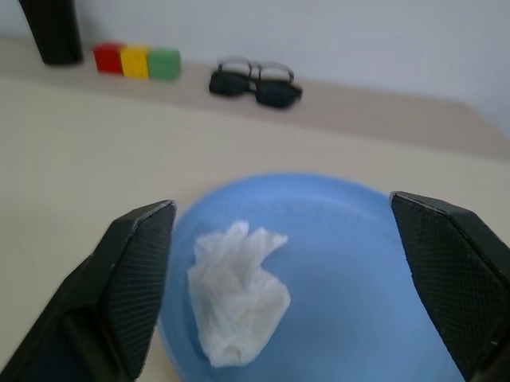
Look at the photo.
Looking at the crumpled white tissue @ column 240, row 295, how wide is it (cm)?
About 6.0 cm across.
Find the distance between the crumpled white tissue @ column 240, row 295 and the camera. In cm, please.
Around 18.6 cm.
